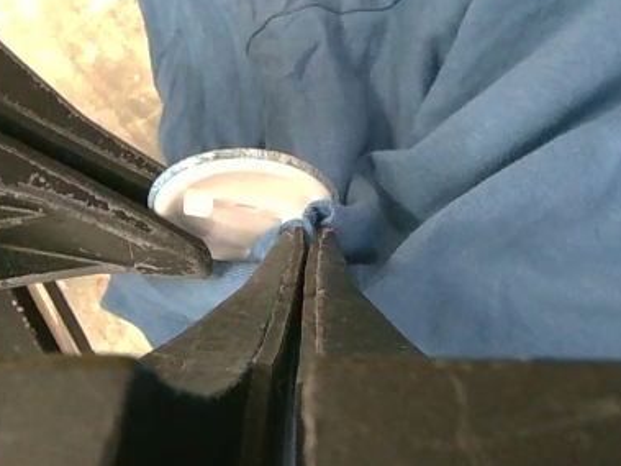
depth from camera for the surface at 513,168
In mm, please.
Its depth is about 173mm.
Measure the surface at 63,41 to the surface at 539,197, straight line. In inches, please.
Roughly 10.2in.
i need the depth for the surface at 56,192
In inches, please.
Looks like 5.4in.
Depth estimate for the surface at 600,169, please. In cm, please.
About 17.1cm from the camera.
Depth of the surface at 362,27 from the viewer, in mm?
Roughly 210mm.
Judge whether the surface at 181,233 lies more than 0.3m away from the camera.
Nope.
